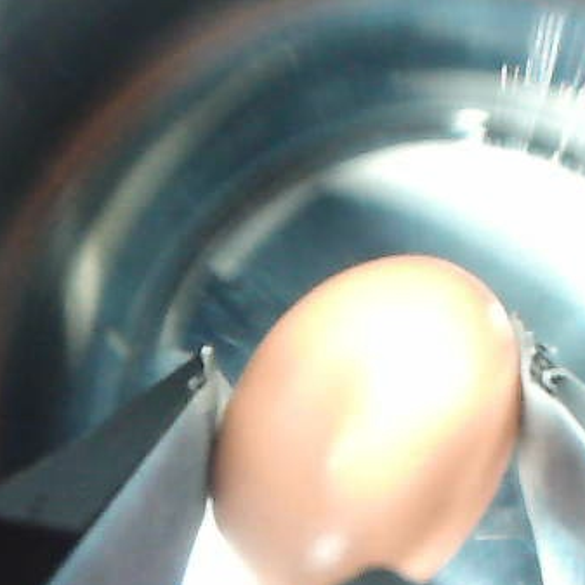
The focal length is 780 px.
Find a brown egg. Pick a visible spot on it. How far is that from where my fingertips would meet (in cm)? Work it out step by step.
Where the fingertips would meet: at (367, 368), depth: about 13.4 cm
Brown egg: at (367, 433), depth: about 10.6 cm
Ahead = object depth - fingertip depth = 10.6 - 13.4 = -2.8 cm
Right of the fingertips: about 0.0 cm
Down from the fingertips: about 0.3 cm
Straight-line distance = sqrt(ahead^2 + right^2 + down^2) = sqrt((-2.8)^2 + 0.0^2 + 0.3^2) = 2.8 cm
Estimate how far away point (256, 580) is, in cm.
10.9
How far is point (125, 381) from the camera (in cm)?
17.7
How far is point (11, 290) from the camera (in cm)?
15.2
